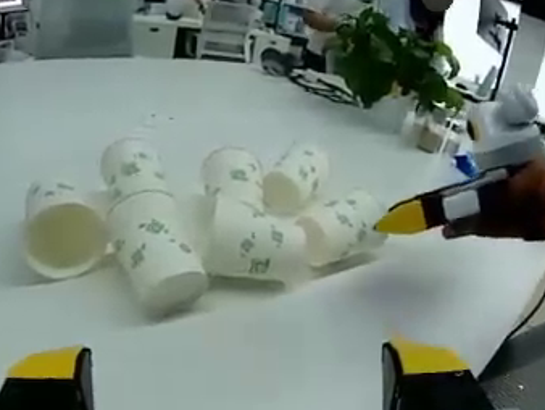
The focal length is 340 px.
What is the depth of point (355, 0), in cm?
143.1
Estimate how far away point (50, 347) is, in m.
0.21
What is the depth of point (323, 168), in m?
0.43
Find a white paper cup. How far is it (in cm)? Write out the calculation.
Pixel: (297, 176)
Opposite edges: (278, 162), (312, 196)
Apparent span = sqrt((312 - 278)^2 + (196 - 162)^2) = 48 px
Physical span ≈ 5.8 cm
Depth = focal length * physical span / apparent span = 340 * 5.8 / 48 = 41.1 cm
